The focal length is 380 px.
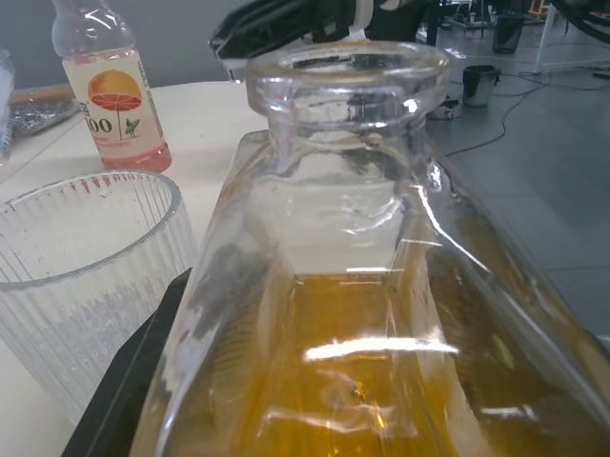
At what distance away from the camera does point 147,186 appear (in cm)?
15.0

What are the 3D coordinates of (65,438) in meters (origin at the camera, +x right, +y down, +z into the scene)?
(-0.101, 0.089, 0.156)

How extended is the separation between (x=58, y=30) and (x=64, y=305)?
28.3cm

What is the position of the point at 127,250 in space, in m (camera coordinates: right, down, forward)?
(-0.050, 0.007, 0.105)

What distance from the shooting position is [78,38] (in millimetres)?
288

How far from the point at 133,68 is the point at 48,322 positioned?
0.851 feet

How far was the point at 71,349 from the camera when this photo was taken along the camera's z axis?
0.370ft

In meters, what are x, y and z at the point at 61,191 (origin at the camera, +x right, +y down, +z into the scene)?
(-0.094, -0.013, 0.143)

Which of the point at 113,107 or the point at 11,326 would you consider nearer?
the point at 11,326

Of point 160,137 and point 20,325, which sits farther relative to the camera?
point 160,137

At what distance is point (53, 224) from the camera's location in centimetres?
13.9

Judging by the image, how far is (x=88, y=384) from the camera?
0.123 metres

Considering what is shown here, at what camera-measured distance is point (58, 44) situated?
292mm

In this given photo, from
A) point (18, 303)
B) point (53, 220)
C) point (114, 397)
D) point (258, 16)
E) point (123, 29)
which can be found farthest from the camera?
point (123, 29)

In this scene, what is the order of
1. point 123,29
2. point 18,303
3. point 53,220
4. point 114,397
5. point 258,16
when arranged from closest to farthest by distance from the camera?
point 114,397
point 18,303
point 53,220
point 258,16
point 123,29

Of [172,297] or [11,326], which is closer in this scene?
[172,297]

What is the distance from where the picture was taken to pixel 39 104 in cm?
48.9

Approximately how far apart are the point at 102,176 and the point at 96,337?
0.067 m

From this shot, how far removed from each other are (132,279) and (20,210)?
2.48 inches

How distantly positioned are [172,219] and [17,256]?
0.061 m

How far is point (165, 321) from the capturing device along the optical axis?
0.222 ft

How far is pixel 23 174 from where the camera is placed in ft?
1.243

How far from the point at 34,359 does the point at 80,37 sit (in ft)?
0.886
